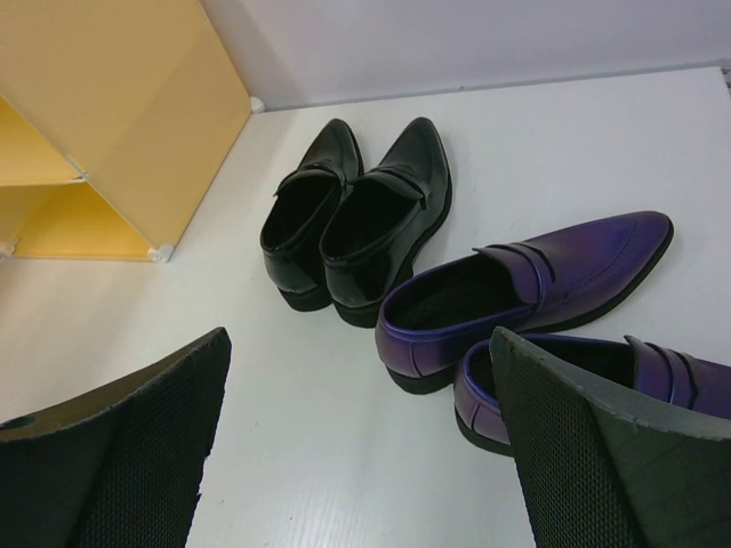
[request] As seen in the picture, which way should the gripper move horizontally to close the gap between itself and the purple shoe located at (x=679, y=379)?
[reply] right
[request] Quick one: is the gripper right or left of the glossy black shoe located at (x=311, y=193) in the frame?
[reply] right
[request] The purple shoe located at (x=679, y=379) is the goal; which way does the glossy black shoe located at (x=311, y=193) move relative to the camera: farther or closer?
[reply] closer
